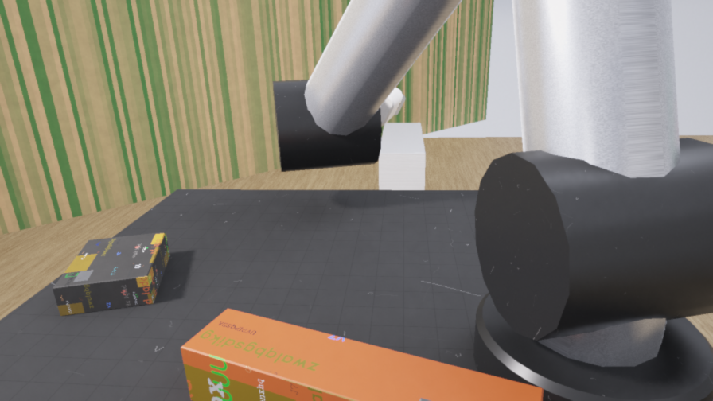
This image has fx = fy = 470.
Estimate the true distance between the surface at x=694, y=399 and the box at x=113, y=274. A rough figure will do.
0.40 metres
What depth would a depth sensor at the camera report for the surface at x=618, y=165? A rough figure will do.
0.23 metres
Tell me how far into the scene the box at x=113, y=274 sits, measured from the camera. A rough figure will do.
0.39 metres
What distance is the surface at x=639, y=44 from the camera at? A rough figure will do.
0.23 metres
